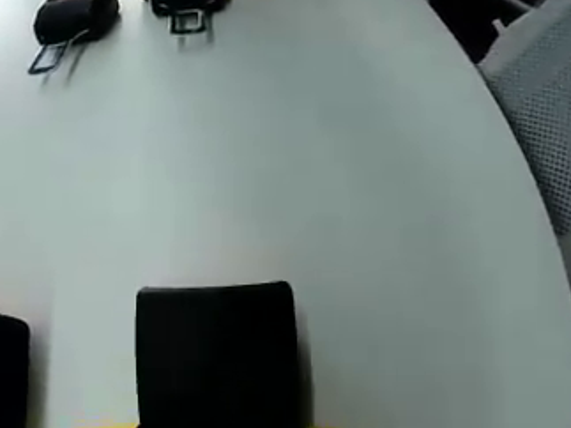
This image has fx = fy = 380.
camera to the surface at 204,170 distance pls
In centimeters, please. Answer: That's 16.1 centimeters.
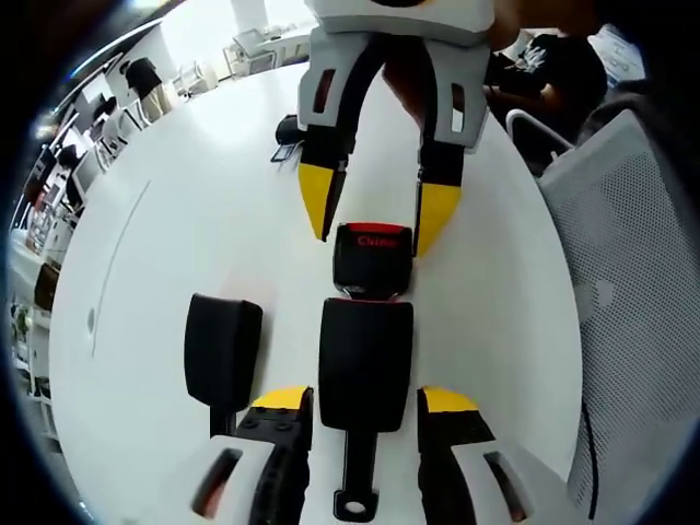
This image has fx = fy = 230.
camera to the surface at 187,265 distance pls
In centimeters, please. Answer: That's 17.3 centimeters.
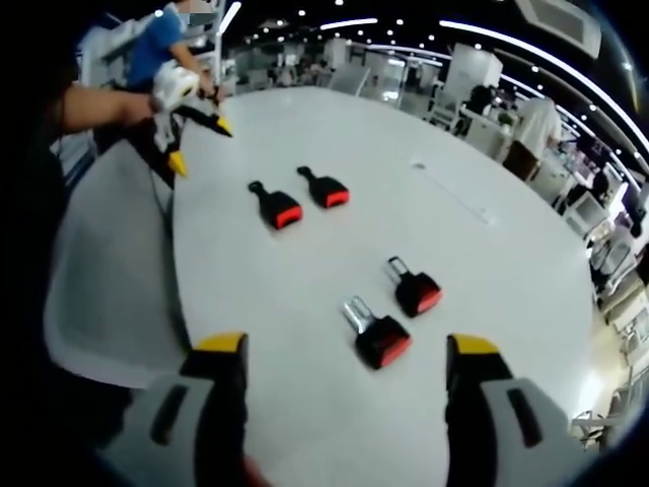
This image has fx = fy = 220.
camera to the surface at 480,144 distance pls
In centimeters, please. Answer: That's 214.2 centimeters.
